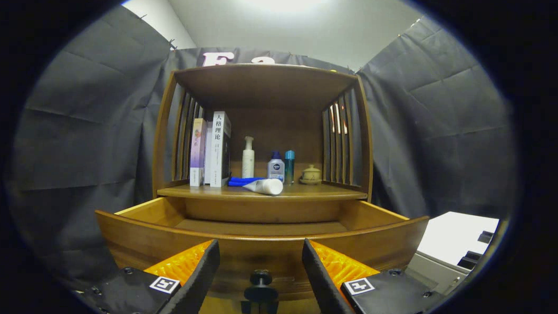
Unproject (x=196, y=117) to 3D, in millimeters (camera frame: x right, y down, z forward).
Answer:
(-318, -187, 610)

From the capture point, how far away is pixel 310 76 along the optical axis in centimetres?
46.1

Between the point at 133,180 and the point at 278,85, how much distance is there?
2.856ft

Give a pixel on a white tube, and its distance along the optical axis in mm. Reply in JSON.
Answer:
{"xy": [265, 187], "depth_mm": 383}

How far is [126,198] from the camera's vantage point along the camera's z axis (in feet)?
1.952

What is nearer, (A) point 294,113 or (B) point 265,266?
(B) point 265,266

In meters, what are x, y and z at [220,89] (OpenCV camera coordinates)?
(-0.195, -0.273, 0.531)

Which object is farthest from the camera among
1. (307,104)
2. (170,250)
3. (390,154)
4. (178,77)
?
(390,154)

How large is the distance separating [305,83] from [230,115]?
0.377 m

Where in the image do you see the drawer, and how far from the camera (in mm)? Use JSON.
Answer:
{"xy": [262, 241], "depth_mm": 153}

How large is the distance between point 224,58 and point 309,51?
1.042 metres

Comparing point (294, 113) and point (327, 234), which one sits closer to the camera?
point (327, 234)

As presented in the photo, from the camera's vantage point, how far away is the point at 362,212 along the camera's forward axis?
363 mm

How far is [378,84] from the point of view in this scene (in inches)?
49.57

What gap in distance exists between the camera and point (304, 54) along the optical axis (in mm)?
1678

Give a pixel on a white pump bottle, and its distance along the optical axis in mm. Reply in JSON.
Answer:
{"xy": [248, 158], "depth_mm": 613}

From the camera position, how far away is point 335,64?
1716 mm

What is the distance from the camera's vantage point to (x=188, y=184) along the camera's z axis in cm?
50.2

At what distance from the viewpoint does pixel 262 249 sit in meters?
0.152

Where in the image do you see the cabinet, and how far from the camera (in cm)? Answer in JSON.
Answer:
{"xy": [262, 84], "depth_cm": 51.6}

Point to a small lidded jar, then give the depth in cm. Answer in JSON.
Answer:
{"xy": [310, 174], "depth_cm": 63.8}

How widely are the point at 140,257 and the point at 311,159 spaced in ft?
2.333

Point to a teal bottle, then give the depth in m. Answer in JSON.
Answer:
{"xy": [289, 166], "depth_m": 0.633}
